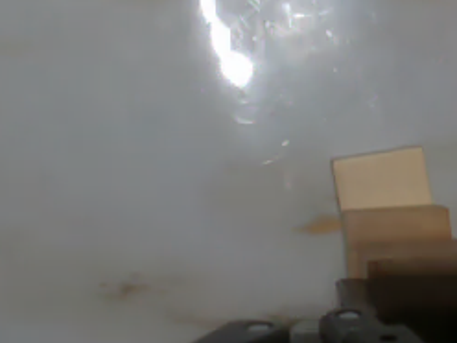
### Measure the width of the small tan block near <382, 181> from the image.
~1.9 centimeters

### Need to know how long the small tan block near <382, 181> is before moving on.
~3.2 centimeters

